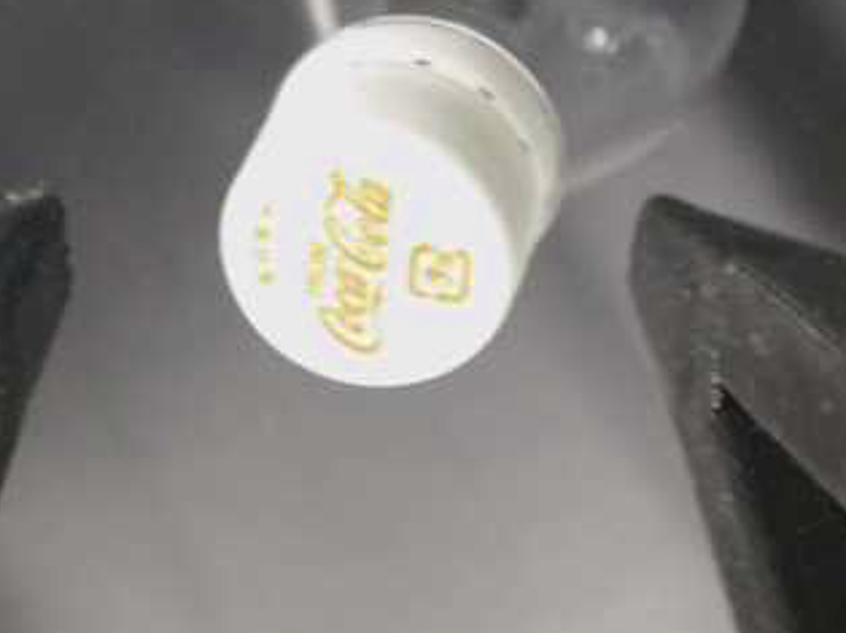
Prompt: Let's figure out how wide the white cap at column 389, row 203 is. Give it in metres. Number only.
Response: 0.031

